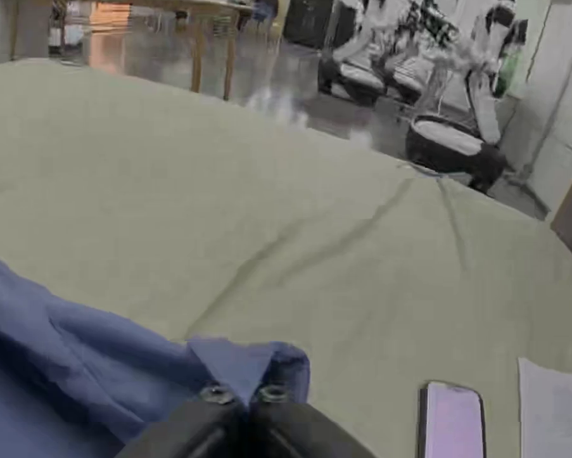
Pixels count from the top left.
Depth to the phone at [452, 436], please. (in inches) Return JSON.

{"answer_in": 11.9}

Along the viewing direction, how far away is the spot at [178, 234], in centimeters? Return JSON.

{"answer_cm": 46.3}

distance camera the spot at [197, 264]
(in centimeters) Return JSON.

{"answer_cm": 42.8}

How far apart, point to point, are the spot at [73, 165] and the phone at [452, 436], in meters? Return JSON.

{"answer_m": 0.663}

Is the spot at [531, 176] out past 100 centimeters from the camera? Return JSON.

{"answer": true}

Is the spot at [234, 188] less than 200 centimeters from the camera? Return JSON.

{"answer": true}

